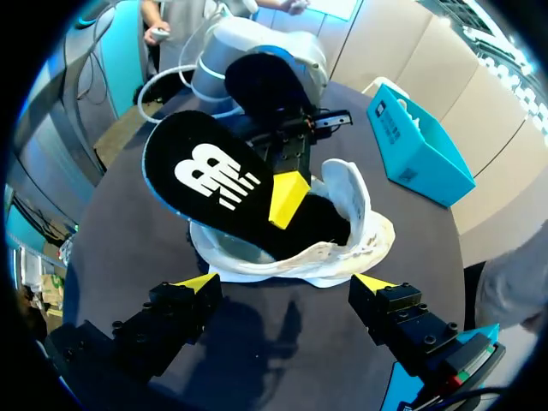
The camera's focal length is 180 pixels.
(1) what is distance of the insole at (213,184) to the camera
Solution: Maybe 9.2 cm.
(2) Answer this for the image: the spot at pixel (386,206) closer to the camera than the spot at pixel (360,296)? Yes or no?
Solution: No.
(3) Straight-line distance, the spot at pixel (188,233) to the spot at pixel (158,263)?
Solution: About 6.6 cm apart.
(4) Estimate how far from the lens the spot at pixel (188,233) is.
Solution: Approximately 23.7 cm.
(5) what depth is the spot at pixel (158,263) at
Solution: It's 20.4 cm away.
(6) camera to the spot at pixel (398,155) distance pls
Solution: I'd estimate 36.0 cm.
